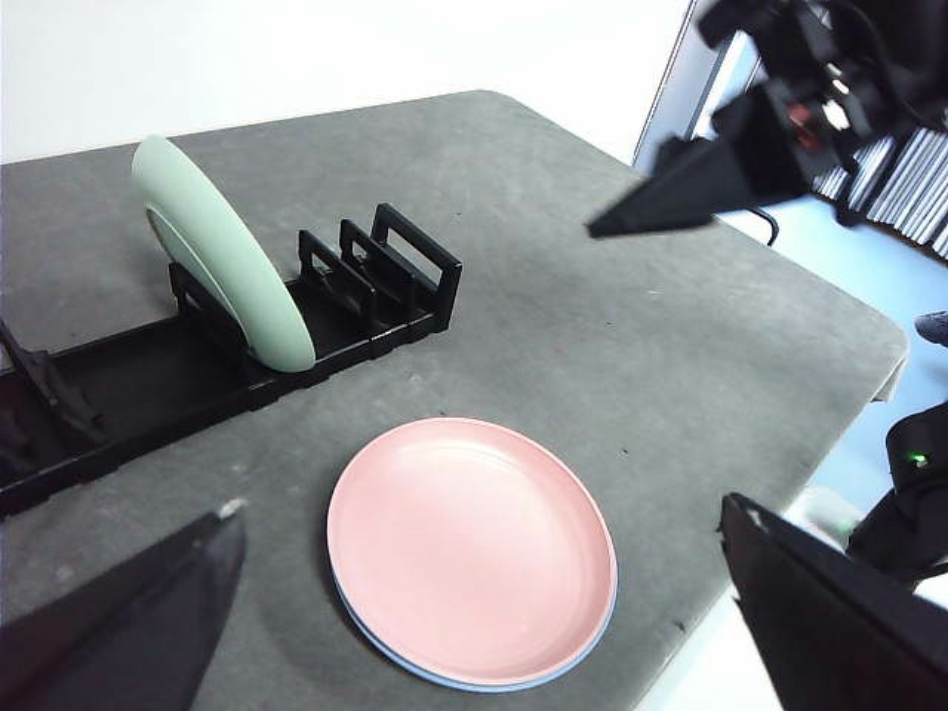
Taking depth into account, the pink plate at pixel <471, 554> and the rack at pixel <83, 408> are 30.1 centimeters apart.
